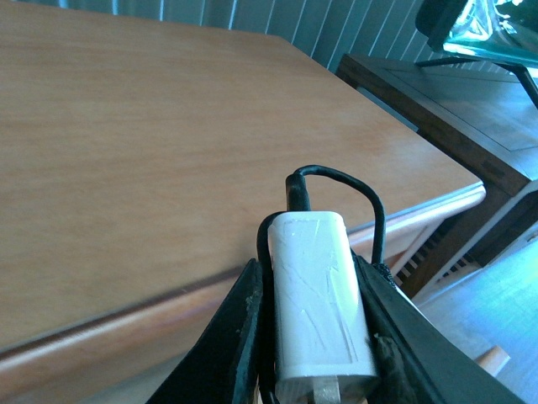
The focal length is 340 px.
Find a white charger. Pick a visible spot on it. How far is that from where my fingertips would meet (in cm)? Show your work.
Where the fingertips would meet: pixel (302, 267), depth ≈ 10.2 cm
White charger: pixel (319, 304), depth ≈ 7.4 cm
Forward = object depth − fingertip depth = 7.4 − 10.2 = -2.8 cm
Right of the fingertips ≈ 0.1 cm
Down from the fingertips ≈ 0.3 cm
Straight-line distance = √(forward² + right² + down²) = √((-2.8)² + 0.1² + 0.3²) = 2.8 cm
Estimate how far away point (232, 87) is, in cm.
36.8
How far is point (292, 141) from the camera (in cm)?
30.4
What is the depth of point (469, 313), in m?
0.937
